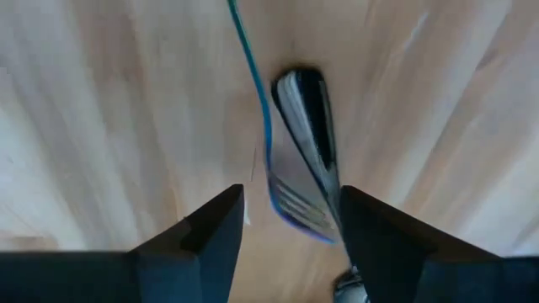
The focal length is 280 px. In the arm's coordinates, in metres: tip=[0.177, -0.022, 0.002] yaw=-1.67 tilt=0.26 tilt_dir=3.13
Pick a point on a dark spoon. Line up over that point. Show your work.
Dark spoon: at (307, 106)
Going straight down, the gripper lands at: (290, 171)
Error right in the picture ≈ 0.004 m
Error up in the picture ≈ 0.035 m
Picture right, in the arm's axes = (cos(yaw), sin(yaw)) = (cos(-1.67), sin(-1.67)) = (-0.099, -0.995)
Picture up, in the arm's axes = (-sin(yaw), cos(yaw)) = (0.995, -0.099)
Move = error right * picture right + error up * picture up = 0.004 * (-0.099, -0.995) + 0.035 * (0.995, -0.099) = (0.034, -0.007) m
Target = tip + move = (0.177, -0.022) + (0.034, -0.007) = (0.211, -0.029) m
Length of the move = sqrt(0.034^2 + (-0.007)^2) = 0.035 m
Already lined up (within 0.02 m)? 0.035 >= 0.02, so no
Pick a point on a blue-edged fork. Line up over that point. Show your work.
Blue-edged fork: at (290, 198)
Going straight down, the gripper lands at: (290, 171)
Error right in the picture ≈ 0.001 m
Error up in the picture ≈ -0.016 m
Picture right, in the arm's axes = (cos(yaw), sin(yaw)) = (cos(-1.67), sin(-1.67)) = (-0.099, -0.995)
Picture up, in the arm's axes = (-sin(yaw), cos(yaw)) = (0.995, -0.099)
Move = error right * picture right + error up * picture up = 0.001 * (-0.099, -0.995) + (-0.016) * (0.995, -0.099) = (-0.016, 0.001) m
Target = tip + move = (0.177, -0.022) + (-0.016, 0.001) = (0.161, -0.021) m
Length of the move = sqrt((-0.016)^2 + 0.001^2) = 0.016 m
Already lined up (within 0.02 m)? 0.016 < 0.02, so yes
